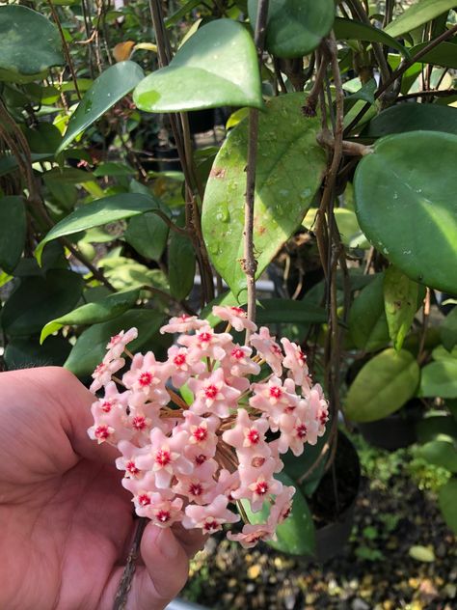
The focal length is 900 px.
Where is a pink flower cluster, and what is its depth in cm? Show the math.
Position in the image: (207, 425)
Opposite edges: (95, 402), (315, 442)
Apparent size = √((315 - 95)² + (442 - 402)²) = 224 px
Actual size ≈ 8.0 cm
Depth = focal length · actual size / apparent size = 900 · 8.0 / 224 = 32.1 cm
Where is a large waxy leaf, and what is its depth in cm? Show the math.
Position in the image: (271, 186)
Opposite edges: (223, 277), (302, 96)
Apparent size = √((302 - 223)² + (277 - 96)²) = 197 px
Actual size ≈ 7.8 cm
Depth = focal length · actual size / apparent size = 900 · 7.8 / 197 = 35.6 cm
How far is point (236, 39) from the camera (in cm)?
30.7
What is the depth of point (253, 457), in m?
0.31
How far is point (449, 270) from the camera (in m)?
0.32
